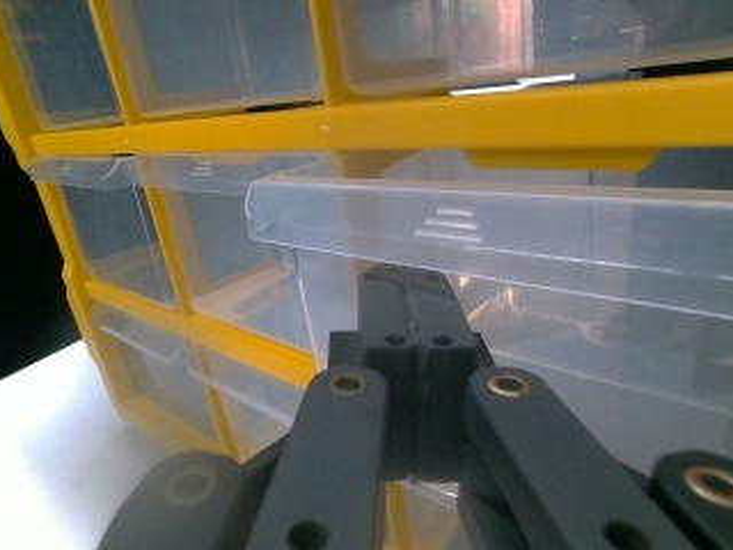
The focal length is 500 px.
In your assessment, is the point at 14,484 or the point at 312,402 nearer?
the point at 312,402

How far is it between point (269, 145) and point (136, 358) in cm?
24.4

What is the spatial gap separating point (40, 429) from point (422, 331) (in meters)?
0.412

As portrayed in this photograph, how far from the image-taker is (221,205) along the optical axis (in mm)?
210

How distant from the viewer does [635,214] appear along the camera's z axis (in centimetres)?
8.0

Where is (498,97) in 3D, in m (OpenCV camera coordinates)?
(0.029, -0.039, 0.111)

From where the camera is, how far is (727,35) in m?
0.090

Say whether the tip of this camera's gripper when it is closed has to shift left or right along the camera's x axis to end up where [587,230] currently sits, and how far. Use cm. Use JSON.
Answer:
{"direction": "right", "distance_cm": 3.1}

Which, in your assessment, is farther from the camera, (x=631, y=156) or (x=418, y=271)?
(x=418, y=271)

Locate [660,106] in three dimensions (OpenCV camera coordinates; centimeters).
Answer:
(5.4, -3.1, 9.2)

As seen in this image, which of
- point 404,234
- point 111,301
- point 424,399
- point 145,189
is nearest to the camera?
point 424,399

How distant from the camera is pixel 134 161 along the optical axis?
22.0 centimetres

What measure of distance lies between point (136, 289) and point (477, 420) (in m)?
0.256

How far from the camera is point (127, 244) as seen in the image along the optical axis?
268 millimetres

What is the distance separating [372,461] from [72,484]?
345 millimetres

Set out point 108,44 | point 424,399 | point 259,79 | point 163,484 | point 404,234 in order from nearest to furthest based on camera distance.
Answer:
point 163,484 → point 424,399 → point 404,234 → point 259,79 → point 108,44

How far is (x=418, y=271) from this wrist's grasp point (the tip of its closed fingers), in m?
0.020

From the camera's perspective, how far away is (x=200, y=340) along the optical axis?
24.4 centimetres

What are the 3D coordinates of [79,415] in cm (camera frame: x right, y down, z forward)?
(-23.2, 11.4, 39.4)

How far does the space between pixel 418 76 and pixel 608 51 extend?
0.046m

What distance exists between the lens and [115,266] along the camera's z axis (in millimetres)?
291

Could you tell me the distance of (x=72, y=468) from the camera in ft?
1.101

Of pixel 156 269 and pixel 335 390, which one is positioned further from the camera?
pixel 156 269

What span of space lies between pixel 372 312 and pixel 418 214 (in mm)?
24

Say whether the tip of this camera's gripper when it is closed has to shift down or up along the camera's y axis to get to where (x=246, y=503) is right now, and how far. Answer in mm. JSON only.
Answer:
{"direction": "down", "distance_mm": 21}

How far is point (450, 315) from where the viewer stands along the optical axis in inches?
3.77

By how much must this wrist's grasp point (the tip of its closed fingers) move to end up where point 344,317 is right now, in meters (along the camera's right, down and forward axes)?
(-0.014, 0.008, 0.054)
